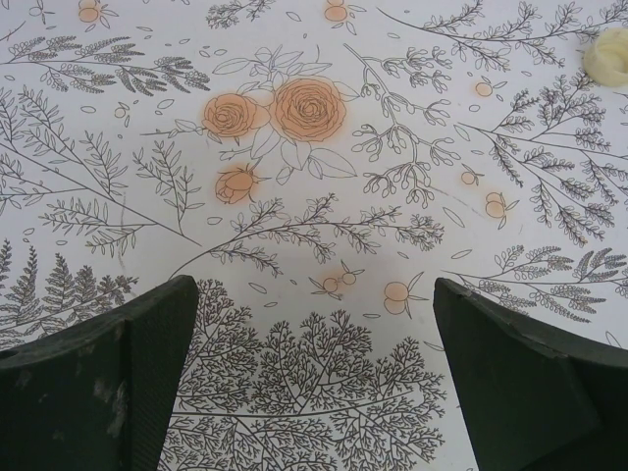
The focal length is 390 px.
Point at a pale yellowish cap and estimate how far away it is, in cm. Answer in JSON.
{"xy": [607, 49], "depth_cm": 20.8}
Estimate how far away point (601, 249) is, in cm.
18.6
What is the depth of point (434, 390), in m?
0.167
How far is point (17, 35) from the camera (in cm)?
21.0
